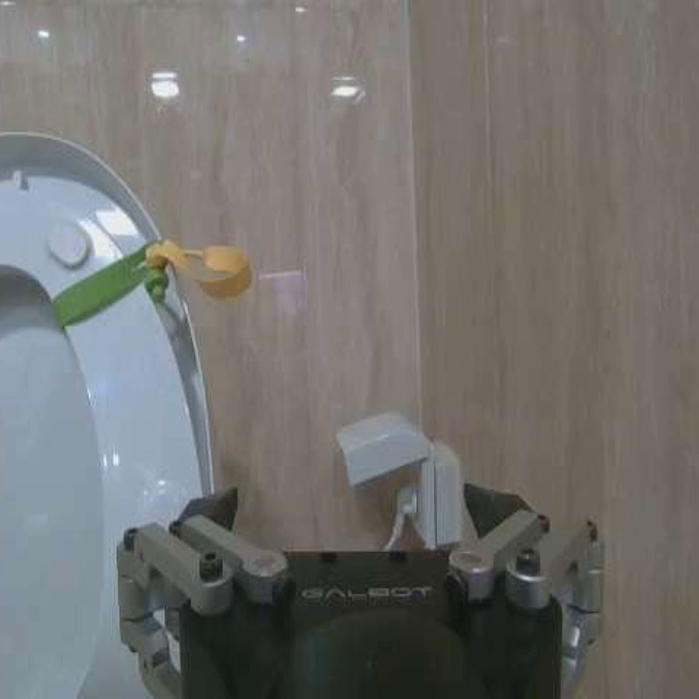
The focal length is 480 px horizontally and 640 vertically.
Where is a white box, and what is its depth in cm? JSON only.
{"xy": [398, 455], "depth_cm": 65.9}
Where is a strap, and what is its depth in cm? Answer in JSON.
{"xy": [108, 287], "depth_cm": 42.6}
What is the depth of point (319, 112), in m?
0.75
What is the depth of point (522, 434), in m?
0.50
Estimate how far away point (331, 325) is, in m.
0.77
